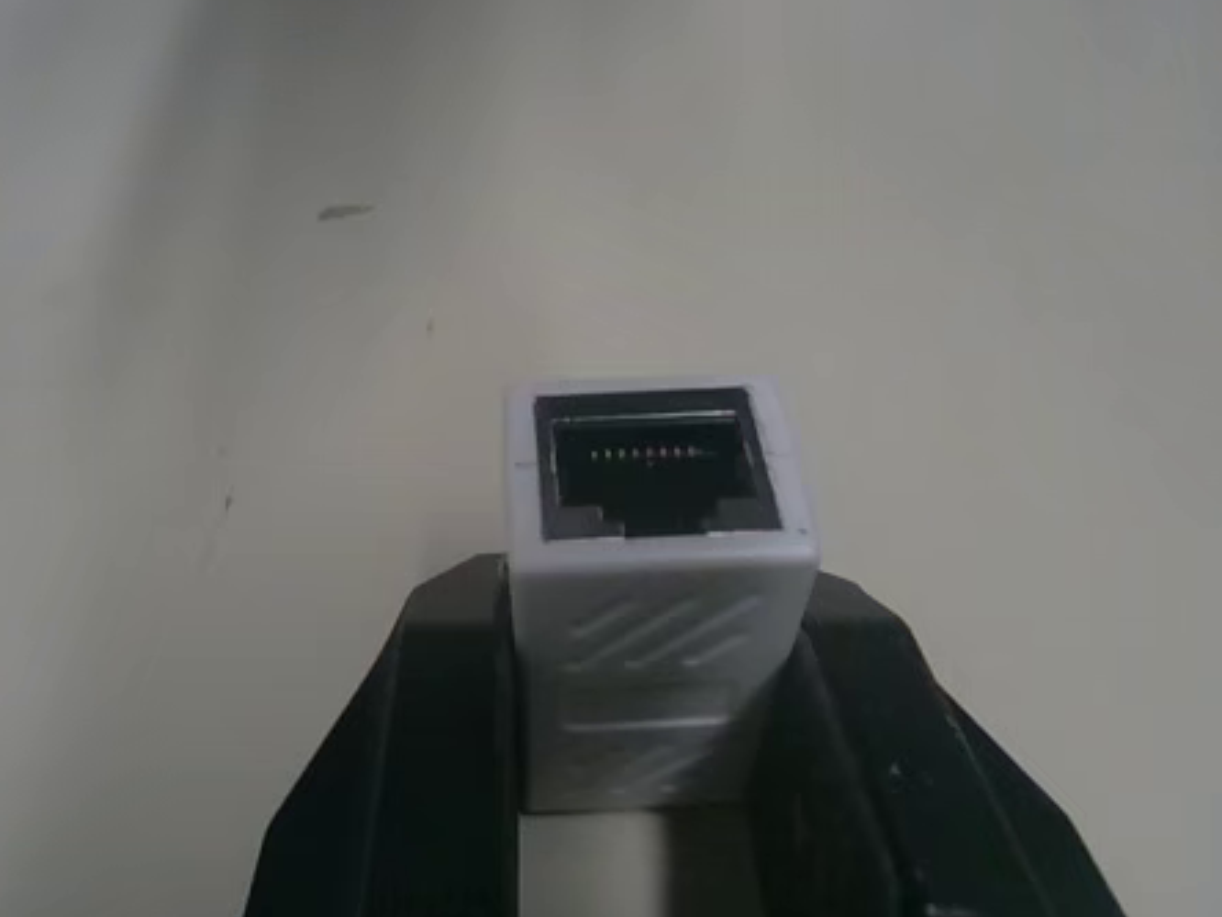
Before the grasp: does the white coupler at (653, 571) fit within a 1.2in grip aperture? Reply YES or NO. YES
